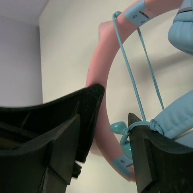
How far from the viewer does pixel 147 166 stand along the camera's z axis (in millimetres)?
74

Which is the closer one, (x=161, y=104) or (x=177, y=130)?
(x=177, y=130)

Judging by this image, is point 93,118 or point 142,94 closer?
point 93,118

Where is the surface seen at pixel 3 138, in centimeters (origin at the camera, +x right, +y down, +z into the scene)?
(-6.7, 3.1, 12.0)

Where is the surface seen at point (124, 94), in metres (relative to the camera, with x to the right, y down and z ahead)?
(0.052, -0.003, 0.290)

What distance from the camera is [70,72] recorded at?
1.537 ft

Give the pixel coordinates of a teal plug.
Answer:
[118, 130]

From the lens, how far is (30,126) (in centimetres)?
13.3

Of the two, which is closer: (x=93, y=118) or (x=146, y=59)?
(x=93, y=118)

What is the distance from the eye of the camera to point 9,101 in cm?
64.4

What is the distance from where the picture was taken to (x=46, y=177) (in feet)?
0.240

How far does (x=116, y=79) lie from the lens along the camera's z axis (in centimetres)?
30.9

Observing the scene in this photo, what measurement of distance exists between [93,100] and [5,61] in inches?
24.72

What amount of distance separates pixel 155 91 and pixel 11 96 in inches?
23.34

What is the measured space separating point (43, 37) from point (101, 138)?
2.029 feet

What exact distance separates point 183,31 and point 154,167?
7.9 cm

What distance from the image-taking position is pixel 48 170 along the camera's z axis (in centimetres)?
7.6

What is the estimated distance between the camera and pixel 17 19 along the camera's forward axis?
726 mm
